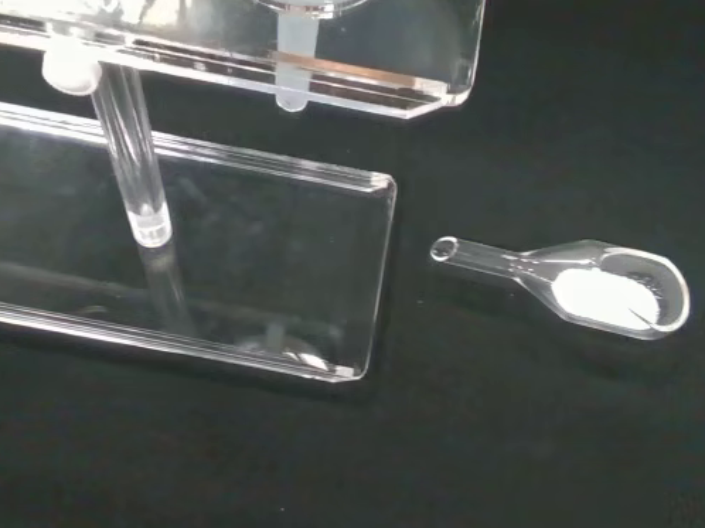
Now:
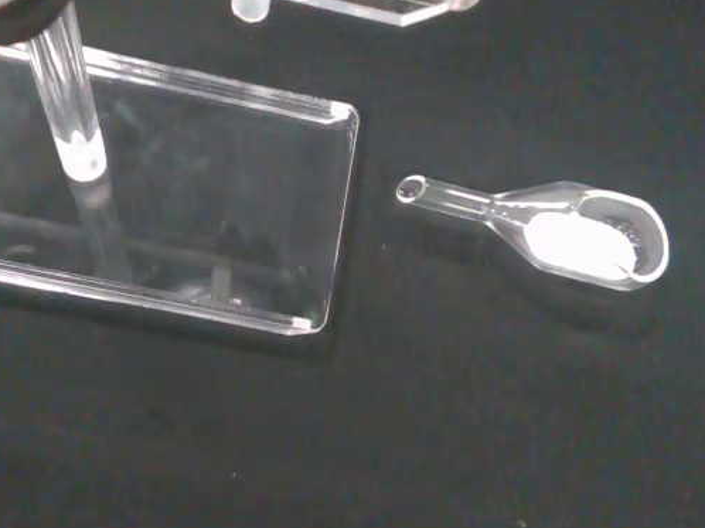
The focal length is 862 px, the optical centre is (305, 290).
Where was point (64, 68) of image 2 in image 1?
[136, 150]
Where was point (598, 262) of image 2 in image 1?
[621, 314]
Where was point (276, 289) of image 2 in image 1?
[323, 341]
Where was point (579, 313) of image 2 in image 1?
[605, 361]
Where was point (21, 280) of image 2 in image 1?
[97, 335]
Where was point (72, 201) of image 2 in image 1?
[141, 266]
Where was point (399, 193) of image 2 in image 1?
[434, 252]
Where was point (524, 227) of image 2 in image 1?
[551, 282]
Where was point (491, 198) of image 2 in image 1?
[519, 256]
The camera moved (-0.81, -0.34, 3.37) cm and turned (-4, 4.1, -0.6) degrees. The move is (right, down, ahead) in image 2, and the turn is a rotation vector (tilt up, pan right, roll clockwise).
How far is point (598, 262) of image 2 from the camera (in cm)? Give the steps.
Same point in image 1: (621, 314)
Lens distortion: small
Corrected for the turn = (621, 314) rotated by (4, -4.1, 0.6) degrees = (553, 257)
Disparity in x = 553 - 598 = -45 px
Pixels from centre = 553 - 305 = 248 px
Depth = (focal length · move right - pixels from centre · move ahead) / disparity = (862 · (-0.81) - 248 · 3.37) / (-45) = (-698.22 - 835.76) / (-45) = -1533.98 / (-45) = 34.1 cm
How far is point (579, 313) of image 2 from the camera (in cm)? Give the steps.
Same point in image 1: (605, 361)
Lens distortion: small
Corrected for the turn = (605, 361) rotated by (4, -4.1, 0.6) degrees = (536, 302)
Disparity in x = 536 - 579 = -43 px
Pixels from centre = 536 - 305 = 231 px
Depth = (focal length · move right - pixels from centre · move ahead) / disparity = (862 · (-0.81) - 231 · 3.37) / (-43) = (-698.22 - 778.47) / (-43) = -1476.69 / (-43) = 34.3 cm
